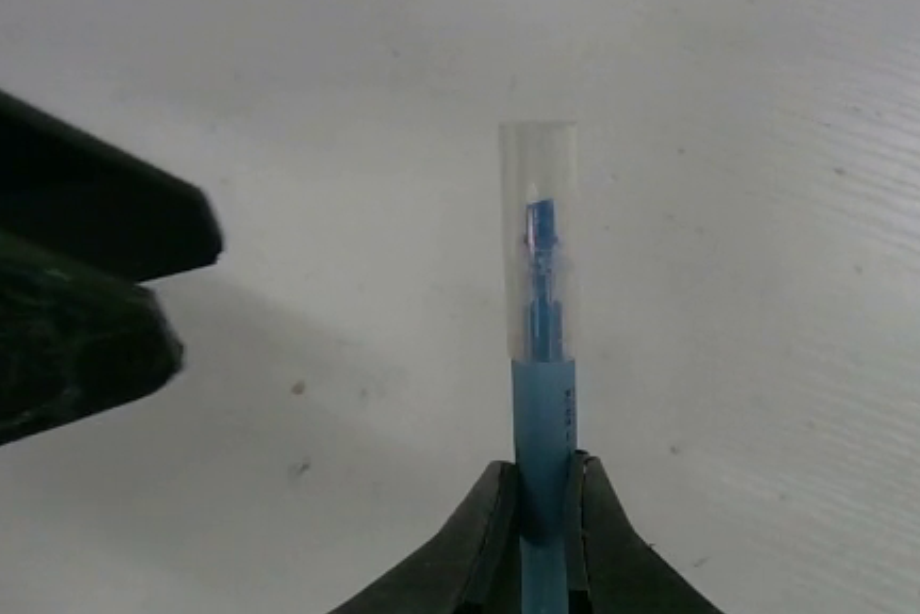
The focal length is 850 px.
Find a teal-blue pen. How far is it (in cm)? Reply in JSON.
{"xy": [535, 148], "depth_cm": 25.5}
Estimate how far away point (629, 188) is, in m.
0.248
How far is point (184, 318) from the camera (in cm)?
29.5
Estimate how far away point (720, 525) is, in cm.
24.0
